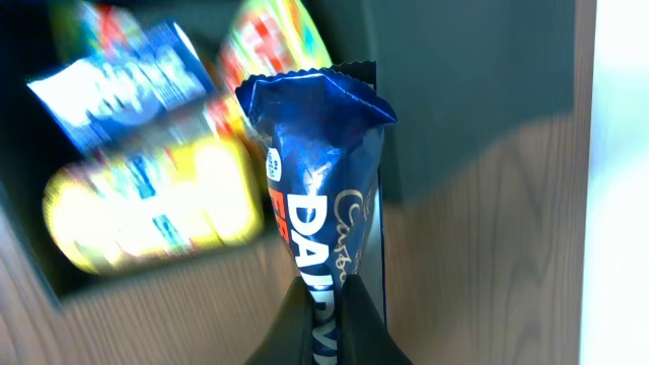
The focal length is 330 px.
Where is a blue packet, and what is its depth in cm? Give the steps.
Location: (120, 87)
Opposite edges: (56, 119), (195, 53)
Size in the image = sqrt((195 - 56)^2 + (119 - 53)^2) = 154 px
Actual size: about 7.5 cm
Depth = focal length * actual size / size in the image = 330 * 7.5 / 154 = 16.1 cm
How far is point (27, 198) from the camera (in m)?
0.209
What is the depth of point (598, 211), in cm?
36.1
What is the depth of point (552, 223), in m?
0.352
